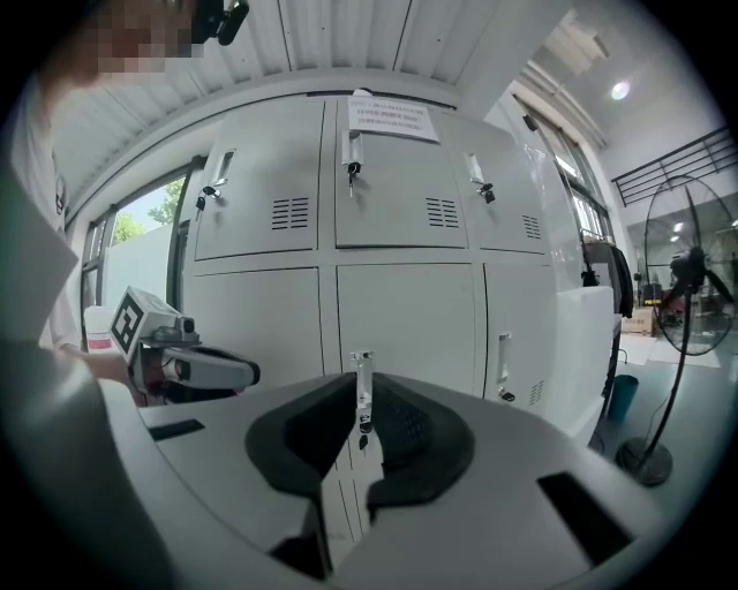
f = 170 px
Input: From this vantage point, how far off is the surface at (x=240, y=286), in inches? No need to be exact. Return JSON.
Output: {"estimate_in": 11}
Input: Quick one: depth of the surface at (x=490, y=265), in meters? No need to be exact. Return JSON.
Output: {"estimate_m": 0.32}
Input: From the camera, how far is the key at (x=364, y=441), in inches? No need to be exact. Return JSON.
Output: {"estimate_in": 11}
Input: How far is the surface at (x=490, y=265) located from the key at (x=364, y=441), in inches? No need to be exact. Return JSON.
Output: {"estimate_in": 17}
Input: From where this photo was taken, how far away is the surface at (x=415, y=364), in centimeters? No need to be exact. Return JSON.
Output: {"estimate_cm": 29}
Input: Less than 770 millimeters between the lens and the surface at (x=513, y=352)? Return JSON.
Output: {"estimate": true}
